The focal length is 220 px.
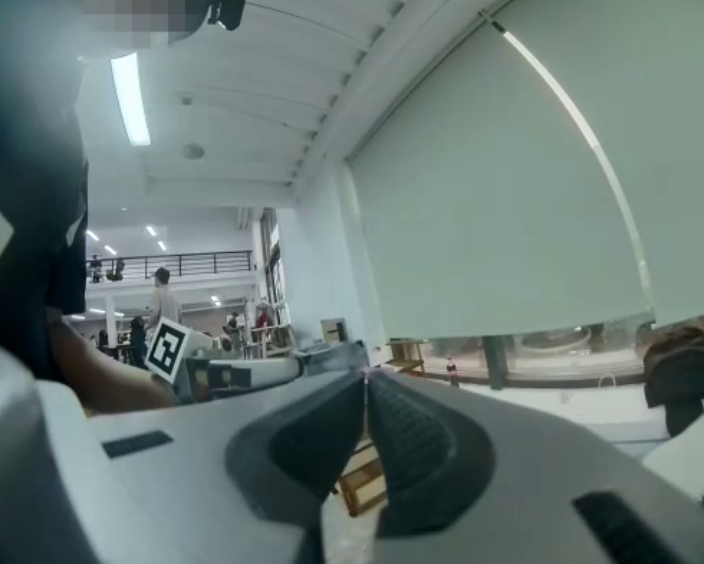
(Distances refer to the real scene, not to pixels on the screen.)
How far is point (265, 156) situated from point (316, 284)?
5.129 ft

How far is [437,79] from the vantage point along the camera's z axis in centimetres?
105.4

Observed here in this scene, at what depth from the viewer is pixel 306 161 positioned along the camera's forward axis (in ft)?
7.309

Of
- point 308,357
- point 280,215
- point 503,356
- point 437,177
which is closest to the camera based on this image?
point 503,356

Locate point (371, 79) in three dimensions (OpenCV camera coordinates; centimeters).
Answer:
(11.9, -148.7, 122.4)

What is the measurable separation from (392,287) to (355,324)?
1.535ft

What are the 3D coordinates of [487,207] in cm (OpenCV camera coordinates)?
(72.0, -38.8, 98.9)

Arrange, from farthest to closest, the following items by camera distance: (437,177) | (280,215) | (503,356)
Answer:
(280,215) > (437,177) > (503,356)

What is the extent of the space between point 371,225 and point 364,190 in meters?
0.345

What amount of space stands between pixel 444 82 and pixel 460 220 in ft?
3.142

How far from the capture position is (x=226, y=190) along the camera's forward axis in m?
2.325

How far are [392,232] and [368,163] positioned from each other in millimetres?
722

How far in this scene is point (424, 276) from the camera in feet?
4.678

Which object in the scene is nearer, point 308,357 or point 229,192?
point 308,357

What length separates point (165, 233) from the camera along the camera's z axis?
4.609 metres

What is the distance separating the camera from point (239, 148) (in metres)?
1.899

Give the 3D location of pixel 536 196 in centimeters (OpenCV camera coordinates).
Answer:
(85.6, -38.9, 76.5)

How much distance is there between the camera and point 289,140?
1.969m

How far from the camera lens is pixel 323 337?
2.464 m

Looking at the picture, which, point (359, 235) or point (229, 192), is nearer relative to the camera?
point (359, 235)

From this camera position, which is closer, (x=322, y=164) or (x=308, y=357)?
(x=308, y=357)

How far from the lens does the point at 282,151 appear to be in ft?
6.912

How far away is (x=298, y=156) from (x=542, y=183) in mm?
2351
